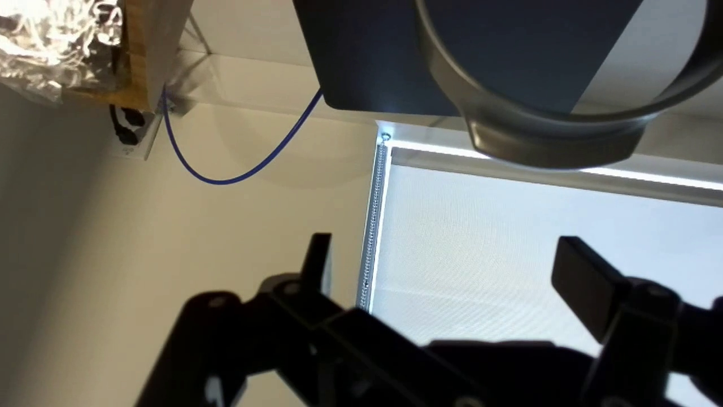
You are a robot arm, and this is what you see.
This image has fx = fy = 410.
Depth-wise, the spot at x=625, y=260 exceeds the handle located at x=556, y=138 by 26 in.
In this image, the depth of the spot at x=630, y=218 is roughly 33 in.
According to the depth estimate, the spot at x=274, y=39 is 29 in from the camera.
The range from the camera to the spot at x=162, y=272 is 28 in.
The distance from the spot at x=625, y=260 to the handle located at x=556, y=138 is 32 in.
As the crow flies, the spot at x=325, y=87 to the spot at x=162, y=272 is 21 in.
